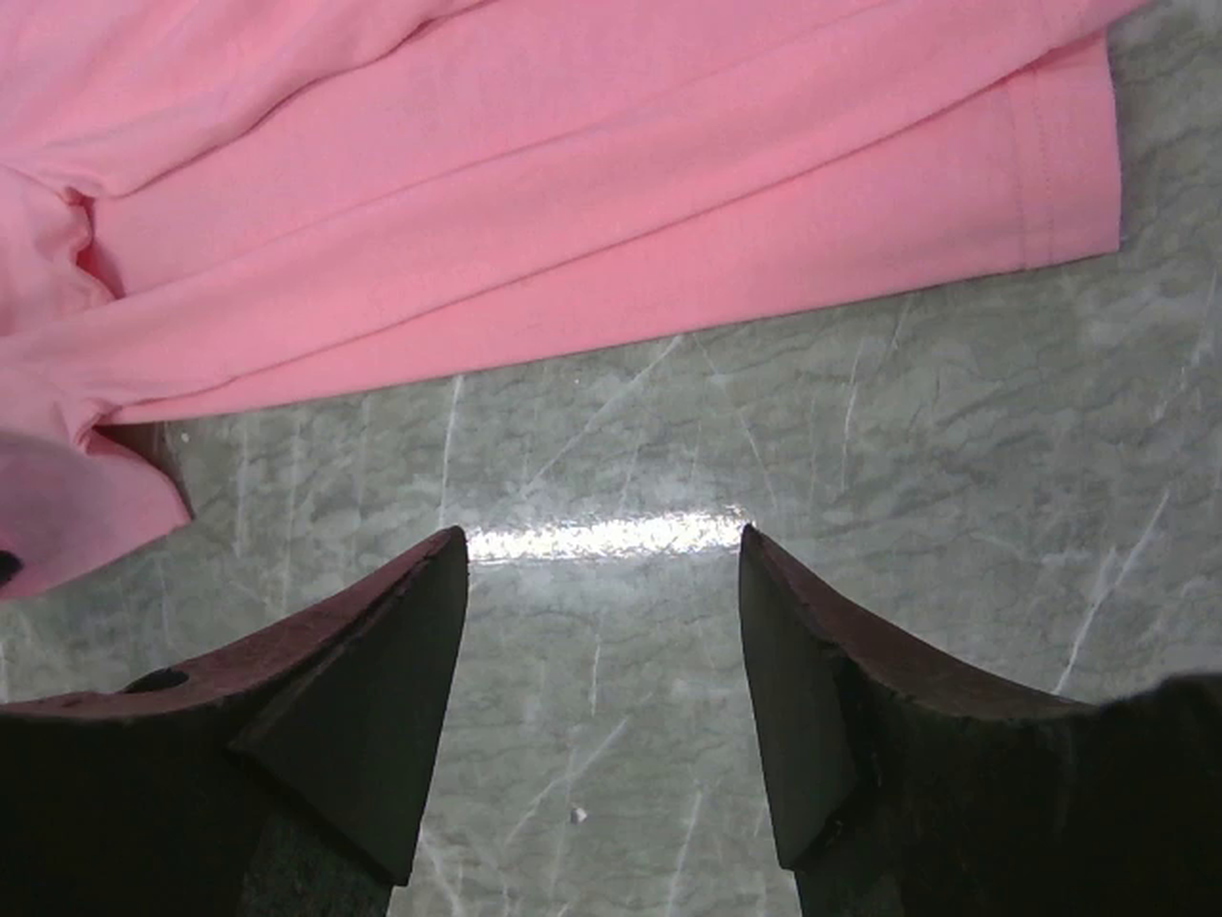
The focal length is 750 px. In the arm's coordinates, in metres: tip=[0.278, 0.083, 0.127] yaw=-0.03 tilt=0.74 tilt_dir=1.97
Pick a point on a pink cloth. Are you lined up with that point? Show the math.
Pink cloth: pixel (281, 201)
Going straight down, the gripper lands at: (737, 440)
Error right in the picture: about -0.185 m
Error up in the picture: about 0.085 m
Picture right, in the arm's axes = (cos(yaw), sin(yaw)) = (cos(-0.03), sin(-0.03)) = (1.000, -0.030)
Picture up, in the arm's axes = (-sin(yaw), cos(yaw)) = (0.030, 1.000)
Move = error right * picture right + error up * picture up = -0.185 * (1.000, -0.030) + 0.085 * (0.030, 1.000) = (-0.182, 0.091) m
Goal = tip + move = (0.278, 0.083) + (-0.182, 0.091) = (0.096, 0.174) m
Length of the move = sqrt((-0.182)^2 + 0.091^2) = 0.203 m
Lined up (within 0.02 m)? 0.203 >= 0.02, so no
